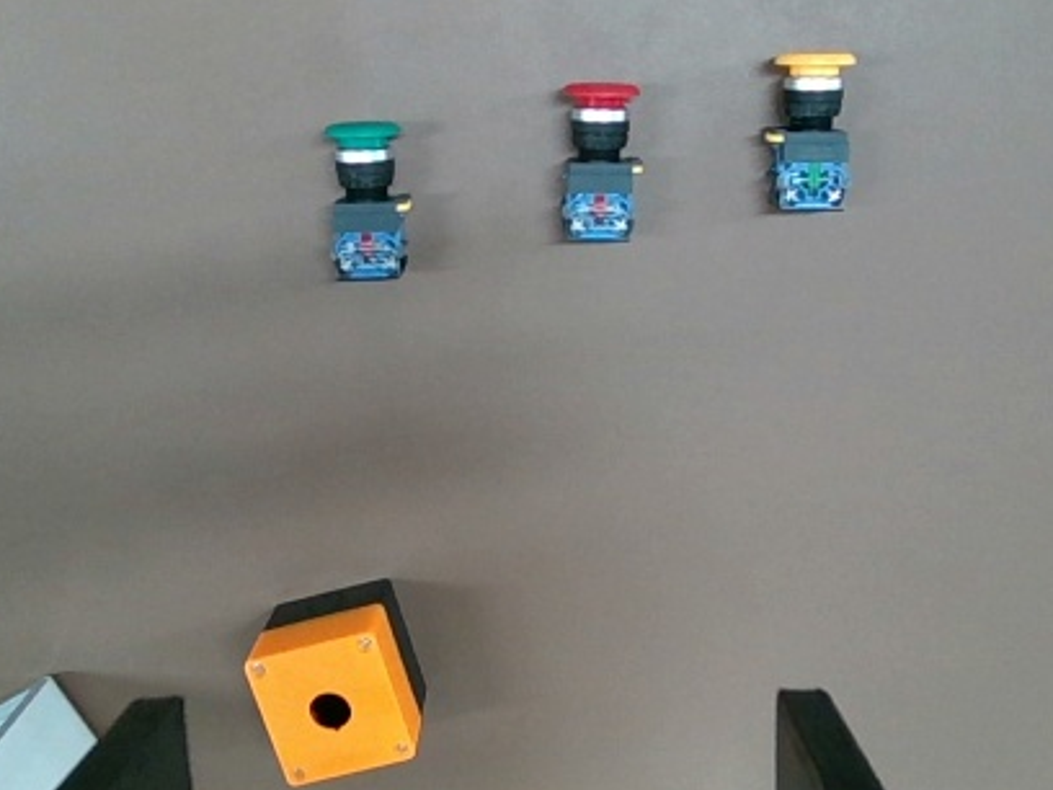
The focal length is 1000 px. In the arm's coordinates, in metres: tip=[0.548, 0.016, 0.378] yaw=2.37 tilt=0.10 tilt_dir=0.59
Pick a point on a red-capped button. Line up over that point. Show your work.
Red-capped button: at (597, 96)
Where the gripper would land: (535, 306)
Gap right in the image ≈ 0.033 m
Gap up in the image ≈ 0.108 m
Image right, in the arm's axes = (cos(yaw), sin(yaw)) = (cos(2.37), sin(2.37)) = (-0.717, 0.697)
Image up, in the arm's axes = (-sin(yaw), cos(yaw)) = (-0.697, -0.717)
Move = gap right · image right + gap up · image up = 0.033 · (-0.717, 0.697) + 0.108 · (-0.697, -0.717) = (-0.099, -0.054) m
Goal = tip + move = (0.548, 0.016) + (-0.099, -0.054) = (0.449, -0.038) m
Length of the move = √((-0.099)² + (-0.054)²) = 0.113 m
Lined up before the move (within 0.02 m)? 0.113 ≥ 0.02, so no
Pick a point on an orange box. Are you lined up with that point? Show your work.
Orange box: at (331, 667)
Where the gripper would land: (535, 306)
Gap right in the image ≈ -0.106 m
Gap up in the image ≈ -0.177 m
Image right, in the arm's axes = (cos(yaw), sin(yaw)) = (cos(2.37), sin(2.37)) = (-0.717, 0.697)
Image up, in the arm's axes = (-sin(yaw), cos(yaw)) = (-0.697, -0.717)
Move = gap right · image right + gap up · image up = -0.106 · (-0.717, 0.697) + (-0.177) · (-0.697, -0.717) = (0.199, 0.053) m
Goal = tip + move = (0.548, 0.016) + (0.199, 0.053) = (0.747, 0.069) m
Length of the move = √(0.199² + 0.053²) = 0.206 m
Lined up (within 0.02 m)? 0.206 ≥ 0.02, so no
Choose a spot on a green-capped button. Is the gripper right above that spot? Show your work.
Green-capped button: at (362, 135)
Where the gripper would land: (535, 306)
Gap right in the image ≈ -0.082 m
Gap up in the image ≈ 0.092 m
Image right, in the arm's axes = (cos(yaw), sin(yaw)) = (cos(2.37), sin(2.37)) = (-0.717, 0.697)
Image up, in the arm's axes = (-sin(yaw), cos(yaw)) = (-0.697, -0.717)
Move = gap right · image right + gap up · image up = -0.082 · (-0.717, 0.697) + 0.092 · (-0.697, -0.717) = (-0.005, -0.123) m
Goal = tip + move = (0.548, 0.016) + (-0.005, -0.123) = (0.543, -0.107) m
Length of the move = √((-0.005)² + (-0.123)²) = 0.123 m
Lined up (within 0.02 m)? 0.123 ≥ 0.02, so no
